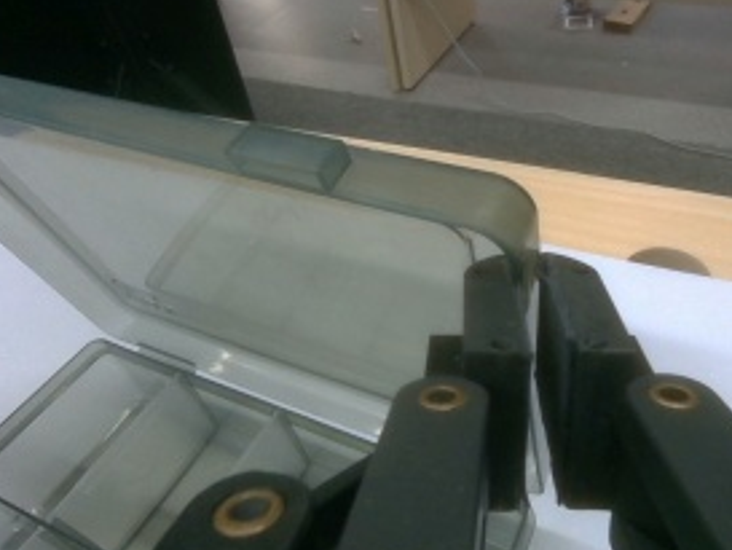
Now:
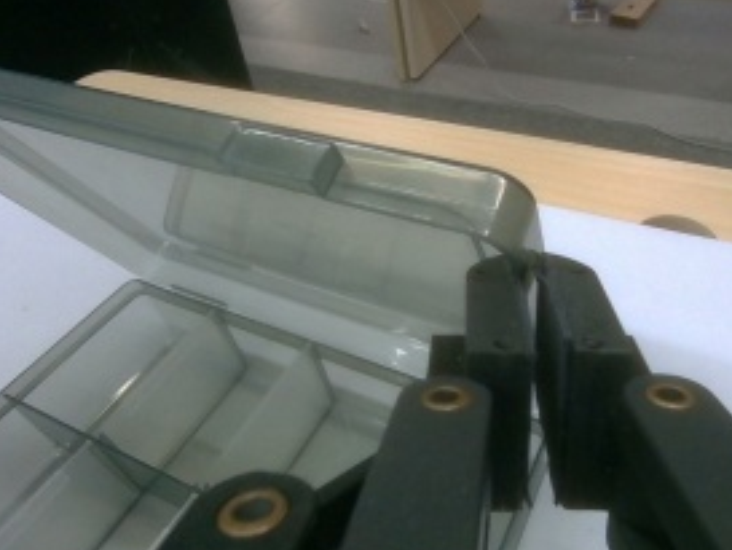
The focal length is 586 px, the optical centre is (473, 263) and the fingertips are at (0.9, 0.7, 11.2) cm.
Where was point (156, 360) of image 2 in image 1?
[118, 429]
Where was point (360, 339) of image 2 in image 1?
[334, 408]
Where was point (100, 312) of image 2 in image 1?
[63, 374]
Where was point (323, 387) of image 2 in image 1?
[296, 449]
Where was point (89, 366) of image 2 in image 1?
[48, 436]
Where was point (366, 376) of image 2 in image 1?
[340, 445]
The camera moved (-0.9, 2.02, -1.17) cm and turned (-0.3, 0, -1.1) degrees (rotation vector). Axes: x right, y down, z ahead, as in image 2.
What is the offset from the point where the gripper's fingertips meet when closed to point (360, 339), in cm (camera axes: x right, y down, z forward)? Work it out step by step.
Match in image 1: (334, 408)
Lens distortion: small
With the camera's turn undone = (334, 408) rotated by (0.3, 0, 1.1) degrees = (331, 402)
Parallax in y = 402 - 339 = 63 px
Pixels from centre = 402 - 263 = 139 px
Depth = (focal length · move down - pixels from centre · move ahead) / parallax = (586 · 2.02 - 139 · (-1.17)) / 63 = (1183.72 - (-162.63)) / 63 = 1346.35 / 63 = 21.4 cm
Right of the camera = (x - centre x) · depth / focal length = (360 - 473) · 21.4 / 586 = -4.1 cm
Down from the camera = (y - centre y) · depth / focal length = (339 - 263) · 21.4 / 586 = 2.8 cm
Offset = (right, down, depth) - fingertips = (-4.1, 2.8, 21.4) - (0.9, 0.7, 11.2) = (-5.0, 2.1, 10.2) cm
Between the fingers? no
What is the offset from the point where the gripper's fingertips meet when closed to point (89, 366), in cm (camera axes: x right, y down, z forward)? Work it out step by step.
Match in image 1: (48, 436)
Lens distortion: small
With the camera's turn undone = (48, 436) rotated by (0.3, 0, 1.1) degrees = (45, 424)
Parallax in y = 424 - 366 = 58 px
Pixels from centre = 424 - 263 = 161 px
Depth = (focal length · move down - pixels from centre · move ahead) / parallax = (586 · 2.02 - 161 · (-1.17)) / 58 = (1183.72 - (-188.37)) / 58 = 1372.09 / 58 = 23.7 cm
Right of the camera ≈ -15.8 cm
Down from the camera ≈ 4.2 cm
Offset = (right, down, depth) - fingertips = (-15.8, 4.2, 23.7) - (0.9, 0.7, 11.2) = (-16.7, 3.5, 12.5) cm
Between the fingers? no
